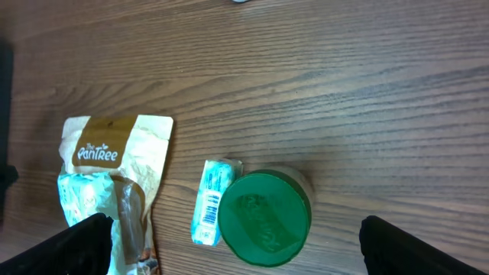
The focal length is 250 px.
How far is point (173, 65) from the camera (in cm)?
29.8
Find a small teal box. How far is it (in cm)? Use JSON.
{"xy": [212, 200], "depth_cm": 22.1}
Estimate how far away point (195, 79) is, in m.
0.288
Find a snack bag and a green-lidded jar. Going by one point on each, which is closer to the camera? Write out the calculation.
Snack bag: at (114, 165), depth ≈ 26.4 cm
Green-lidded jar: at (263, 218), depth ≈ 17.2 cm
Comparison: 17.2 < 26.4
Closer: green-lidded jar
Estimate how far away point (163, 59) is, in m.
0.304
